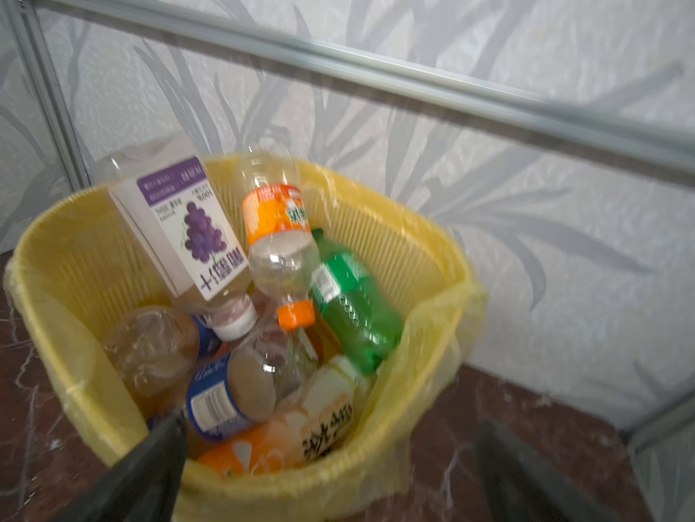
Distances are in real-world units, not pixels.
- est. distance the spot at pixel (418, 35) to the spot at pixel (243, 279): 34cm.
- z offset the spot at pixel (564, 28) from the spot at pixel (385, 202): 6cm.
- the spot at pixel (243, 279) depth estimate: 25cm.
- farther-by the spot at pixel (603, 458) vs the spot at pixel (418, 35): 11cm.
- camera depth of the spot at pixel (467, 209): 45cm.
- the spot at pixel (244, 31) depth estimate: 40cm.
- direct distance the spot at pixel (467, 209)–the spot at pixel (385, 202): 23cm.
